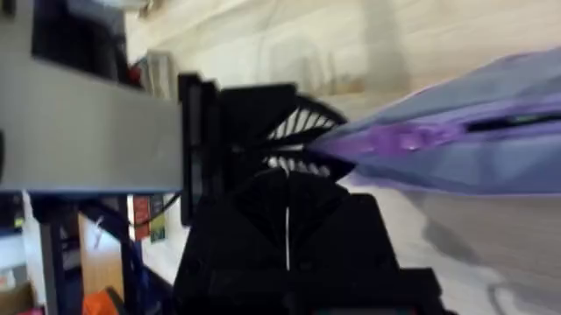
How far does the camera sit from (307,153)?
23.2 centimetres

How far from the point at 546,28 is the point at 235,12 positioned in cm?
35.1

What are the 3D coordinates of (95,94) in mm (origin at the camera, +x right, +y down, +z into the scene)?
(-89, -27, 150)

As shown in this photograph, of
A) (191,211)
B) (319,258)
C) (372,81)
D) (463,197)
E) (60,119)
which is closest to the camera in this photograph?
(319,258)

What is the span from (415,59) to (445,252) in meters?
0.162

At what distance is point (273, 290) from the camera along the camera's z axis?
0.096m

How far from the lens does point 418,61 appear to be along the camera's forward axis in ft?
0.877

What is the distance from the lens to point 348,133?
210 mm

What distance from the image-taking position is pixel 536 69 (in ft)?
0.479

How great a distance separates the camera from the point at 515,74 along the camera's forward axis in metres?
0.149

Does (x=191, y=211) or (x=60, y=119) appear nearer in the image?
(x=60, y=119)

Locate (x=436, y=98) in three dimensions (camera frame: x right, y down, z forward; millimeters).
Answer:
(78, -28, 165)

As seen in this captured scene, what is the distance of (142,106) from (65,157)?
51 mm

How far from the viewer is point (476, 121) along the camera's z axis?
15.0cm

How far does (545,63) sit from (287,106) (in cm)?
13.9

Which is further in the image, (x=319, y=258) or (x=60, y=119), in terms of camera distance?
(x=60, y=119)

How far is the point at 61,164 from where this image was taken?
13.4 cm

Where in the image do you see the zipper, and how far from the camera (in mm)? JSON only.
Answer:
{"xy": [412, 139], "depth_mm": 170}
